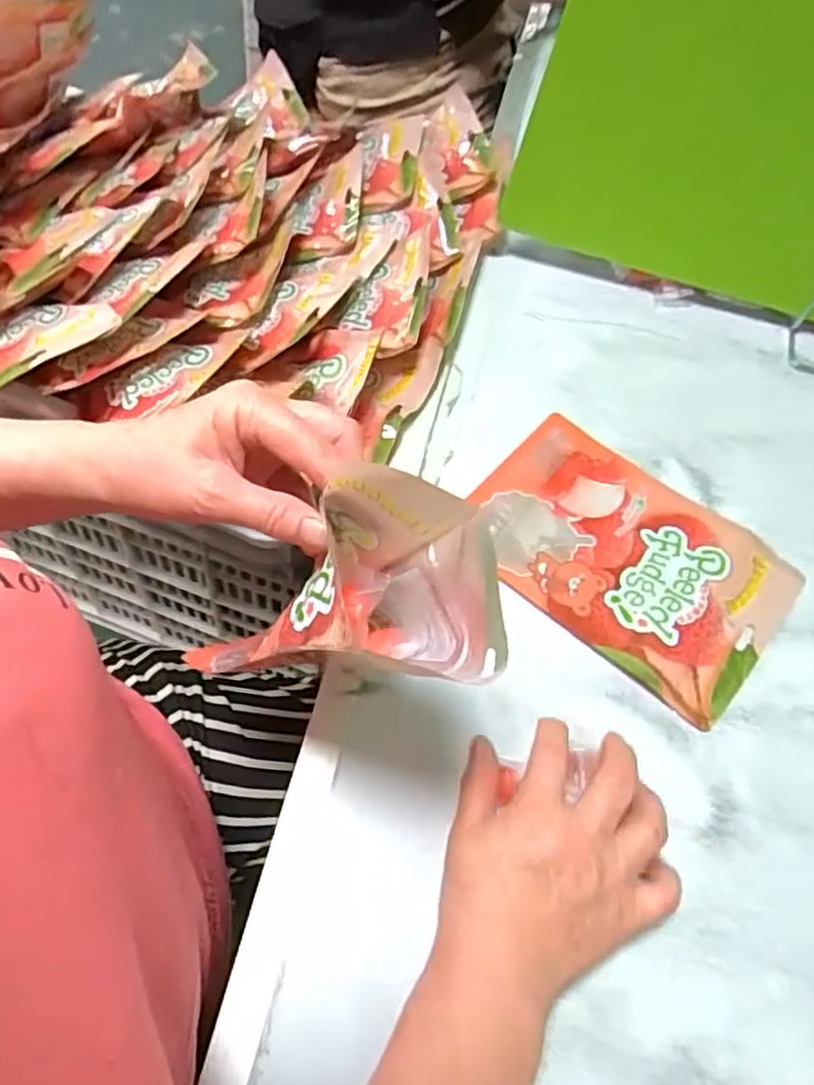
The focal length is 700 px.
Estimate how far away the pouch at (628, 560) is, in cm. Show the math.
Opposite edges: (499, 465), (758, 660)
Actual span: about 23.5 cm
Span in the image = sqrt((758 - 499)^2 + (660 - 465)^2) = 324 px
Depth = focal length * actual span / span in the image = 700 * 23.5 / 324 = 50.8 cm
